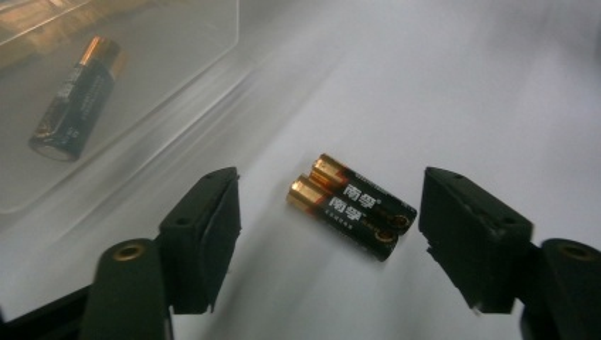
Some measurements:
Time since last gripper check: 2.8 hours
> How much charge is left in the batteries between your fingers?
I can't tell how much charge they have left from a photo.
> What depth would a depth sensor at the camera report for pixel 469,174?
It's 167 mm away.
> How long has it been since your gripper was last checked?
It has been 2.8 hours since my gripper was last checked.
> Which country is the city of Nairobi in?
Kenya
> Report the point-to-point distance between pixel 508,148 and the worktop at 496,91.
That's roughly 44 mm.
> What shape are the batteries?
Cylindrical
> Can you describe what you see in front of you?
Two black batteries with copper-coloured ends lie side by side on a pale surface, between my black gripper fingers. At the upper left, a clear plastic container has another similar battery in it.
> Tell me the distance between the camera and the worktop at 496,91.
I'd say 200 mm.
